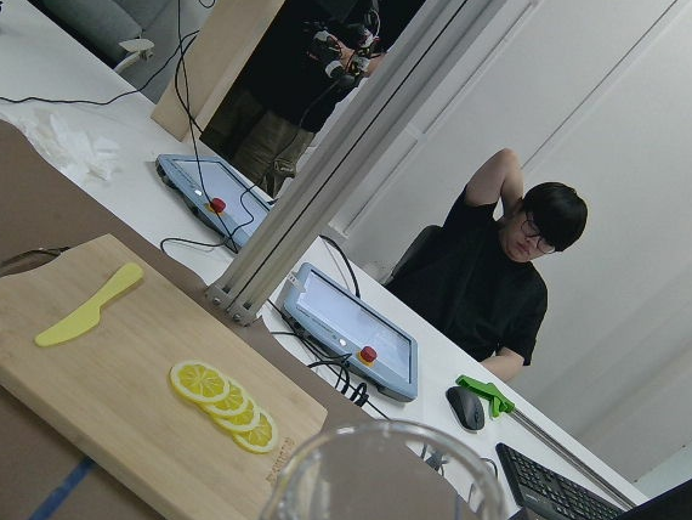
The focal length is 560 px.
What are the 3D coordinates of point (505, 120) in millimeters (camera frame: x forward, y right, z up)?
(2397, 673, 587)

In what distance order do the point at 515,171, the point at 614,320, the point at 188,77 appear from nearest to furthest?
the point at 188,77, the point at 515,171, the point at 614,320

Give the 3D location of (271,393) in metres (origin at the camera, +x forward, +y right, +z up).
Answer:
(0.609, -0.082, -0.145)

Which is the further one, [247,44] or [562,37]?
[562,37]

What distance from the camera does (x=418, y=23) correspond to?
0.562m

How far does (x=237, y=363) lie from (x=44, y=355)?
20.5 centimetres

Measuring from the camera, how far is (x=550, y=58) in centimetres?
229.1

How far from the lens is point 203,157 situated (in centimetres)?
123.5

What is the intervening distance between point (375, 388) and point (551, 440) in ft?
1.904

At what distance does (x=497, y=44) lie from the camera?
230.2 centimetres

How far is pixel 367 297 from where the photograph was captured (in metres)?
1.303

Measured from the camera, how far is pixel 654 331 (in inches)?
90.96

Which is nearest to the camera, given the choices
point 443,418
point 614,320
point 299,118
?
point 443,418

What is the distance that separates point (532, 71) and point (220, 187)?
5.430 feet

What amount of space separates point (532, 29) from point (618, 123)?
0.519 metres

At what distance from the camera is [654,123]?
2305mm

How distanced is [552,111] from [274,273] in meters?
2.033

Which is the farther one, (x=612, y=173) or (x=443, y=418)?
(x=612, y=173)

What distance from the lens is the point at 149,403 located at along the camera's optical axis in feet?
1.608

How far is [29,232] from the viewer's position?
0.586 metres

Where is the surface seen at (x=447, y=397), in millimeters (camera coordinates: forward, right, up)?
(1163, 209, -285)

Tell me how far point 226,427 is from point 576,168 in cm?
224.6

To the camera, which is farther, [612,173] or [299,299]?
[612,173]
